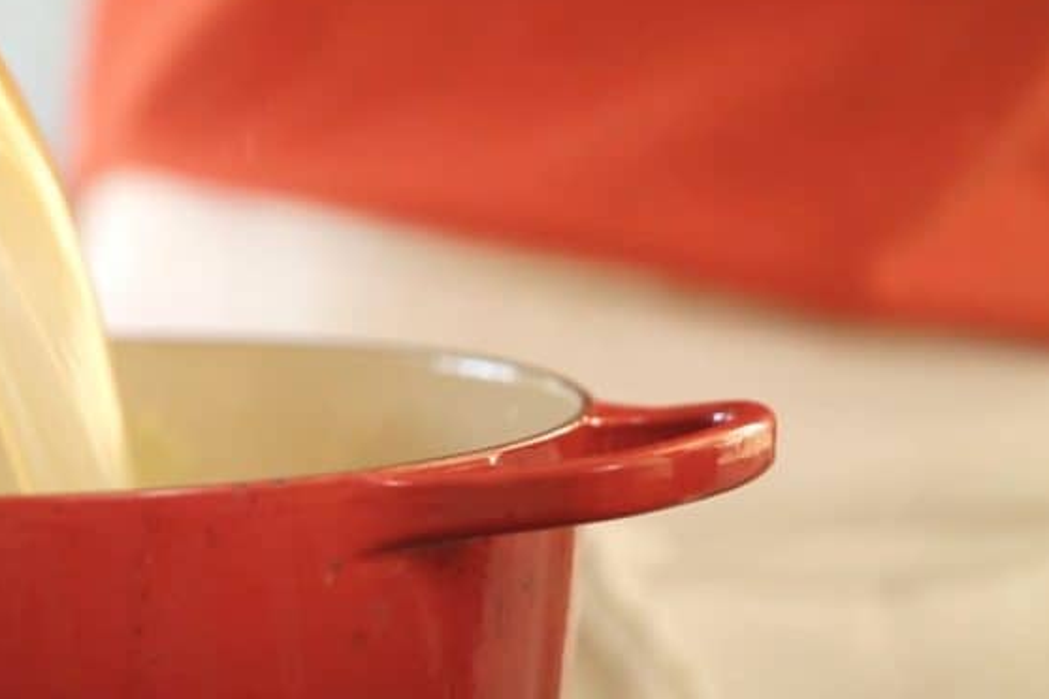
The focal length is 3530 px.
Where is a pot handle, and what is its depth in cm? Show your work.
Pixel: (594, 471)
Edge pixels: (381, 537), (771, 434)
Apparent size = sqrt((771 - 381)^2 + (537 - 434)^2) = 403 px
True size: about 7.7 cm
Distance from the camera = focal length * true size / apparent size = 3530 * 7.7 / 403 = 67.4 cm
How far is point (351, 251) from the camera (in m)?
0.982
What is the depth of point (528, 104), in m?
0.978
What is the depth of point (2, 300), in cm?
83.2
